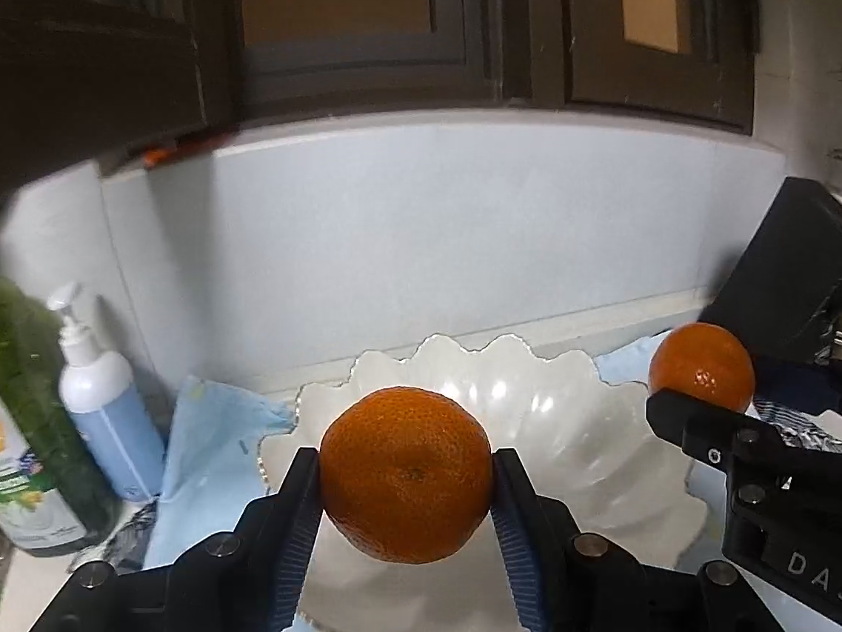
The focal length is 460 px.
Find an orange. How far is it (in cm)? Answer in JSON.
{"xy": [404, 459], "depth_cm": 9.9}
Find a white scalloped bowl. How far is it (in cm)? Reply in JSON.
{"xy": [581, 436], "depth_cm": 32.9}
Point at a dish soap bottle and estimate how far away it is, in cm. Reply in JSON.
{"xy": [96, 386], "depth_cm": 25.8}
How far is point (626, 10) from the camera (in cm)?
35.1
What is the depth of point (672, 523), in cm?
22.2
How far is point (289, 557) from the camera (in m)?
0.076
